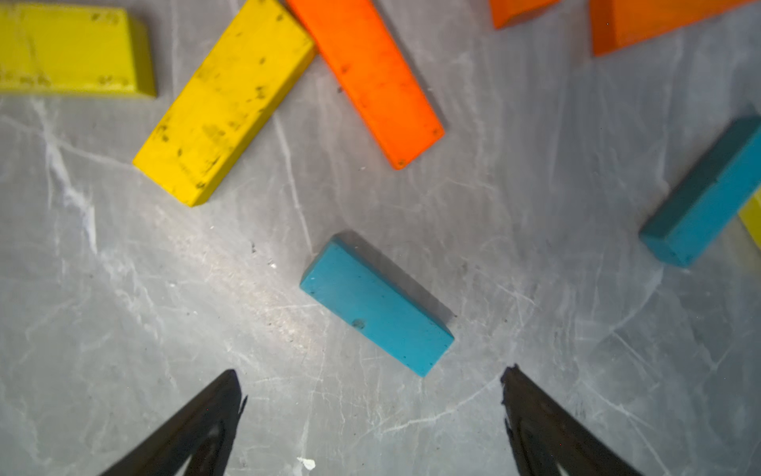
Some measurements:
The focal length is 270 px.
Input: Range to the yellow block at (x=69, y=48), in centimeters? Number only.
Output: 10.6
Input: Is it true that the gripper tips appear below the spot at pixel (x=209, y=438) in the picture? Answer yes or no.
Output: No.
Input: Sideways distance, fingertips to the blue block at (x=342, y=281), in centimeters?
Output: 1.7 to the left
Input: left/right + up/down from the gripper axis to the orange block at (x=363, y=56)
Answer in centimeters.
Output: 0.5 to the left / 10.0 up
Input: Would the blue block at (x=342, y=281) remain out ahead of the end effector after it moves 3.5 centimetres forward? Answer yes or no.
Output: Yes.
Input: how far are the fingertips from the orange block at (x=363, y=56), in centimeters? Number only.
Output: 12.8
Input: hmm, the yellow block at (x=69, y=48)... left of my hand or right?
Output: left
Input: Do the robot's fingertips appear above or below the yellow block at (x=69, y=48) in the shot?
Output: Below.
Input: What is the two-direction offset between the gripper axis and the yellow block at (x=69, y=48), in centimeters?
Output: 12.2 to the left / 10.2 up
